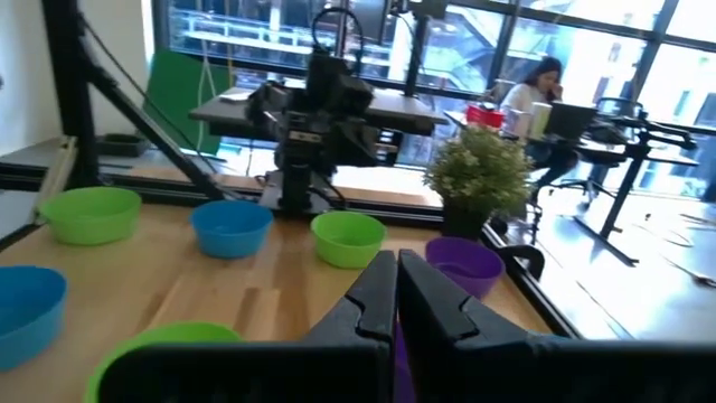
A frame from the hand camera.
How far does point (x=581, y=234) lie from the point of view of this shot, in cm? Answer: 314.5
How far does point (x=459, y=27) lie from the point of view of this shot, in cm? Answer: 329.1
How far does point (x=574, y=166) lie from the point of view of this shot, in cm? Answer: 288.8
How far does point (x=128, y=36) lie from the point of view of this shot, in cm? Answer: 290.3
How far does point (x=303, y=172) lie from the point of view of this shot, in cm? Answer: 65.1
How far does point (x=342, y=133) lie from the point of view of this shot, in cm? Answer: 46.7
